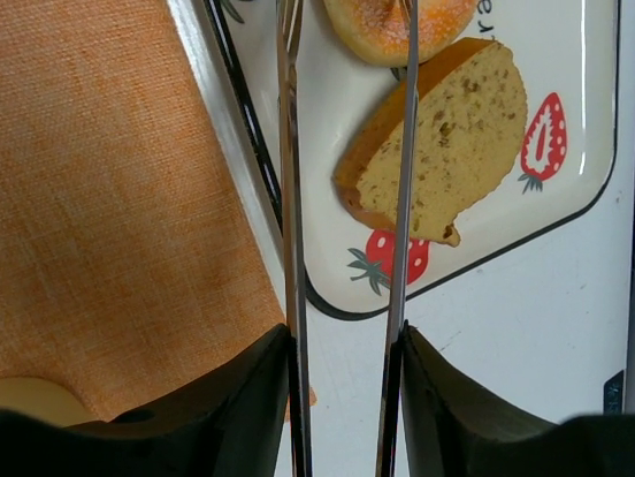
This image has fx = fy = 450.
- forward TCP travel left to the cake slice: 5.8 in.
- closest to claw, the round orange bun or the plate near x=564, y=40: The round orange bun.
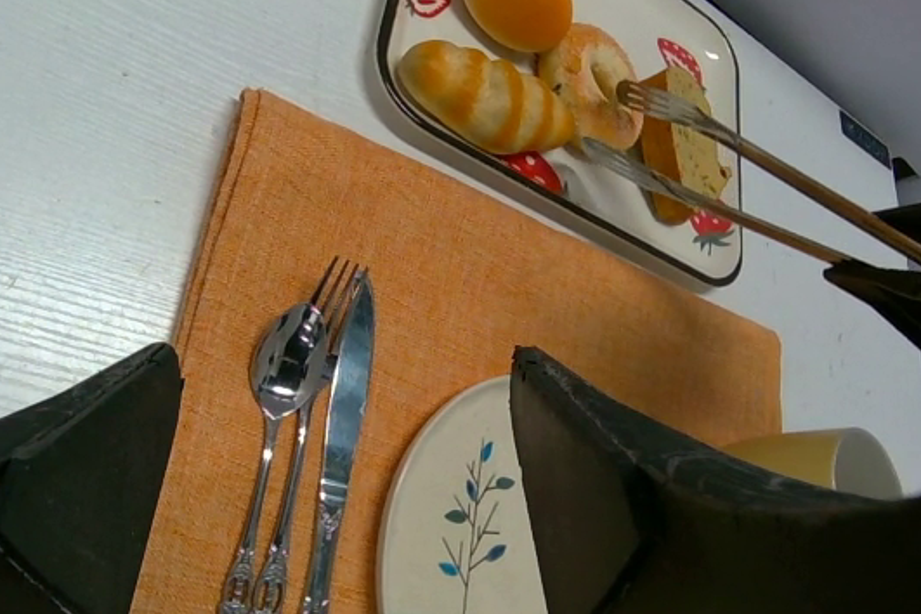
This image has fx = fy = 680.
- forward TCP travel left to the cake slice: 12.5 in.
